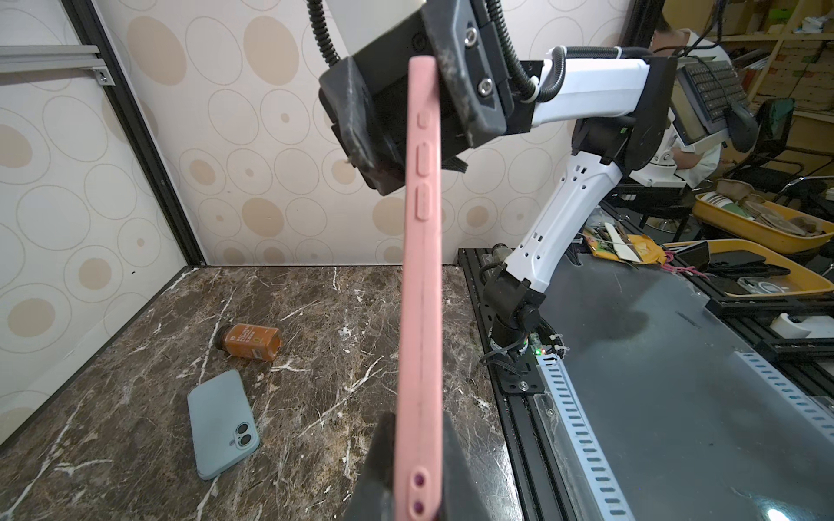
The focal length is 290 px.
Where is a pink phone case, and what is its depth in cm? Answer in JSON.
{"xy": [418, 446], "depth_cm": 6.4}
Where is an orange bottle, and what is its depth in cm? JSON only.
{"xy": [247, 341], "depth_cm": 50.2}
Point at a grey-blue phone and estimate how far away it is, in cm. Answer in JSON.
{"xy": [224, 433], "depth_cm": 41.3}
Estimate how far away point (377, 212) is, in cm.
75.2
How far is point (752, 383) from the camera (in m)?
0.48
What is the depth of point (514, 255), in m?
0.46
